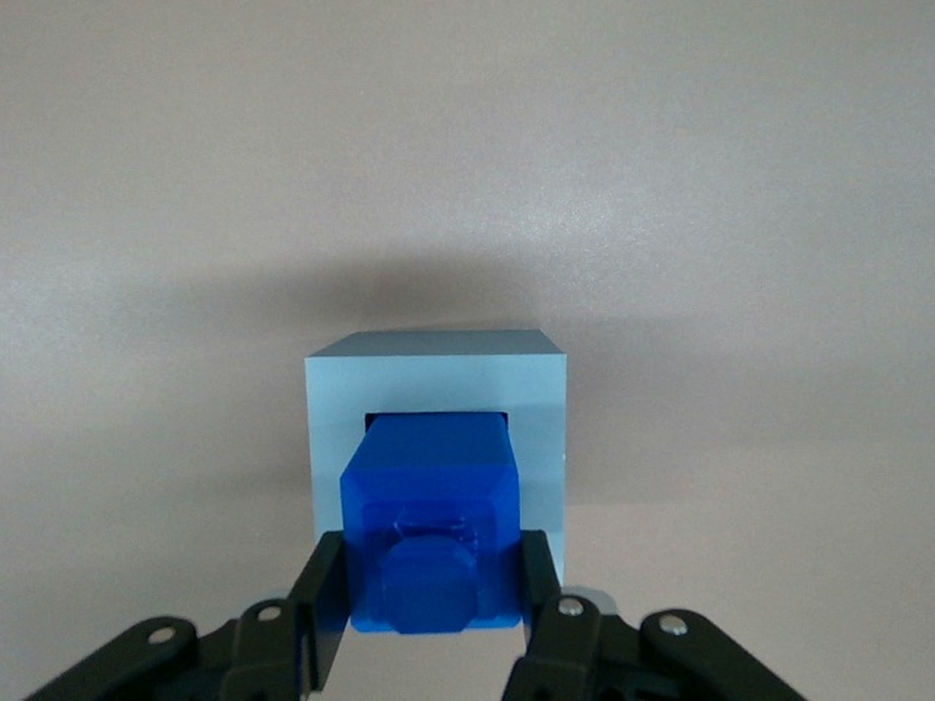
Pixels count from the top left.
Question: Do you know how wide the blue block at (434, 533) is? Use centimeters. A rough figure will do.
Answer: About 4 centimeters

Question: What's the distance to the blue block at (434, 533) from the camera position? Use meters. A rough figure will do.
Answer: About 0.13 meters

